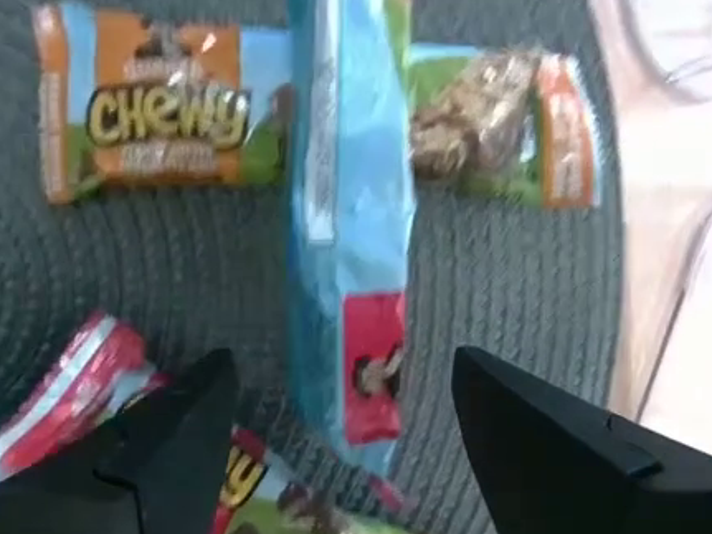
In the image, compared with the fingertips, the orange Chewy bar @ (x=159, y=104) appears higher.
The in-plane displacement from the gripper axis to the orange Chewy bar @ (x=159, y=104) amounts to 4 centimeters to the left and 5 centimeters up.
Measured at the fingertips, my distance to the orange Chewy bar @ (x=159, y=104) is 7 centimeters.
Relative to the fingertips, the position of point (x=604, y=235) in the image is higher.
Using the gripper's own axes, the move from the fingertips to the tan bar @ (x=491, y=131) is 3 centimeters to the right, 5 centimeters up and 3 centimeters forward.
